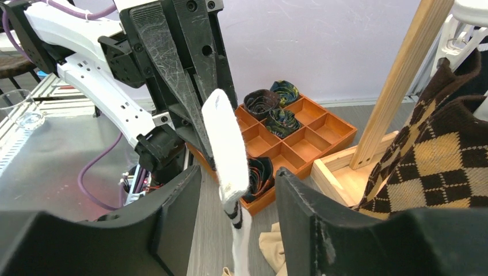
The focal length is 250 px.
[request] Say how far the tool tip is from the sock at pixel (222, 129). Report lengths in centimetres. Format: JSON
[reply] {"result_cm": 2.9}
